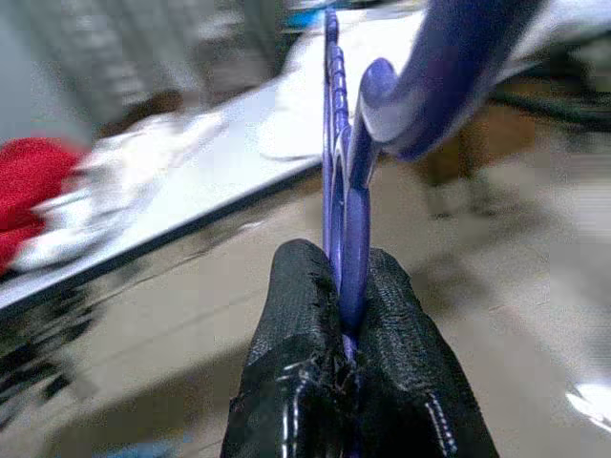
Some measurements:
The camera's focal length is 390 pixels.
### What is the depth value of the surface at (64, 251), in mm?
Roughly 474 millimetres.

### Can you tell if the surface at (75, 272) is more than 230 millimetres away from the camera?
yes

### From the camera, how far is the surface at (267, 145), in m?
That's 0.574 metres.

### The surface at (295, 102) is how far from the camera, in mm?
It's 608 millimetres away.

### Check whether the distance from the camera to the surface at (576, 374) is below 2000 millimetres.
yes

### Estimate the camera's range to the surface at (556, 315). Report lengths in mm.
893 millimetres from the camera.

